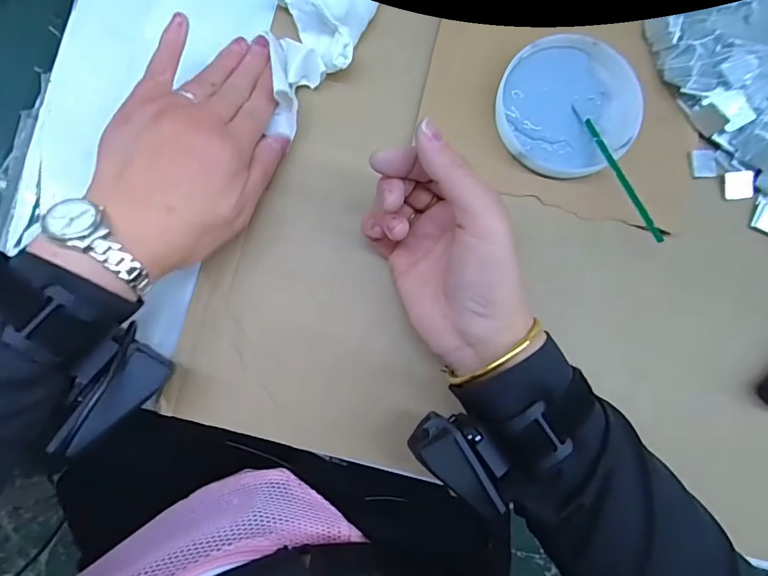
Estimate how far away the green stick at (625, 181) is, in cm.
32.3
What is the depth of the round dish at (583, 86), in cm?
34.1
